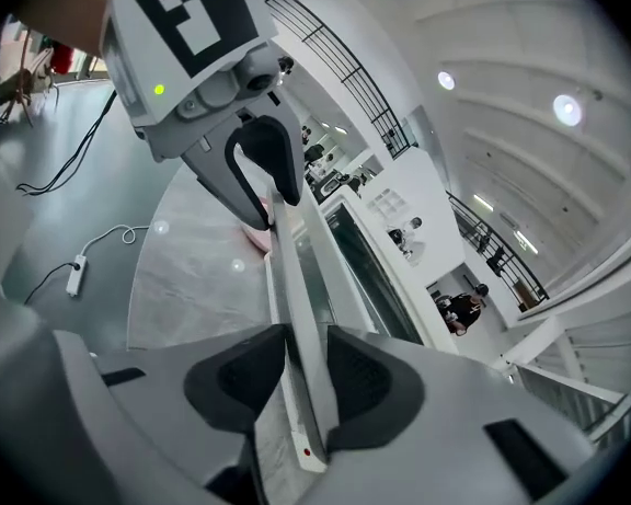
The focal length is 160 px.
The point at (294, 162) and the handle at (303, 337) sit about 0.5 feet from each other.
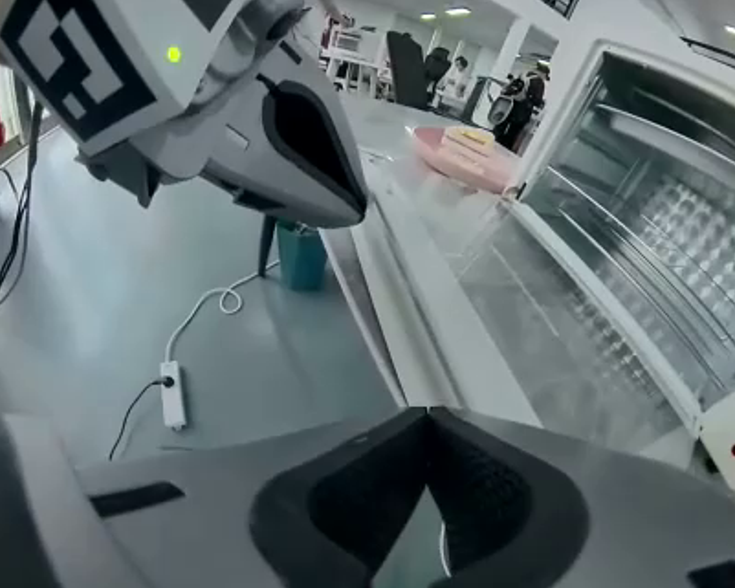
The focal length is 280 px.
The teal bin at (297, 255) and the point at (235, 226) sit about 1.9 feet from each other.
